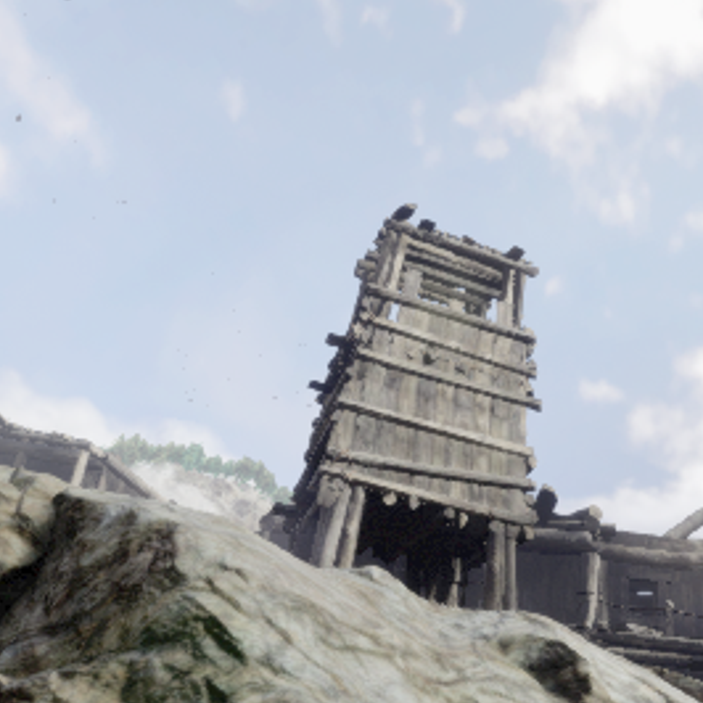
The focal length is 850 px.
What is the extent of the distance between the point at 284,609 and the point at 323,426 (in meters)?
11.8

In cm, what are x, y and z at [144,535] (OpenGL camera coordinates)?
(-119, -110, -486)

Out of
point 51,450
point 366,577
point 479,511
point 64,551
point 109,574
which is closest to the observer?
point 109,574

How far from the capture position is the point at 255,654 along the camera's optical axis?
3.86m

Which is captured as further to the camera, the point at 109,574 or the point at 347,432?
the point at 347,432

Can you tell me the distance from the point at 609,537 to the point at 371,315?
10370 mm

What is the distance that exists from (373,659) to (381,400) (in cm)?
1044

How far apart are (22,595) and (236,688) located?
6.99ft

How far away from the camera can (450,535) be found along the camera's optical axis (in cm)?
1567

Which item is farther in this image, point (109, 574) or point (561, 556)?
point (561, 556)

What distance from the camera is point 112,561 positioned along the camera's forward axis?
479 cm

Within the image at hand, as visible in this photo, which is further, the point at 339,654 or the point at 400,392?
the point at 400,392

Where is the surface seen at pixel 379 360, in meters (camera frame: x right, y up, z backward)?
(0.52, -0.28, -15.09)

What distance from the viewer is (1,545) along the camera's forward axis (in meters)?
5.35

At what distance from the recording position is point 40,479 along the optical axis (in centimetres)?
599

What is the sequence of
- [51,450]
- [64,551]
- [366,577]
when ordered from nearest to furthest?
[64,551]
[366,577]
[51,450]

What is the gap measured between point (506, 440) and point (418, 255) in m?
4.76

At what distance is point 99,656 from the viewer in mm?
4038

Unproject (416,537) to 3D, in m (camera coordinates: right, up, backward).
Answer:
(1.23, -3.59, -15.53)

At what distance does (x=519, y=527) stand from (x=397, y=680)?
33.5 ft

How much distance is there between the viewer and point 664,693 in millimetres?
6255

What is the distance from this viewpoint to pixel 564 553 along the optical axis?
20158 mm

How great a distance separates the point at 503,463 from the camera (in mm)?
14916
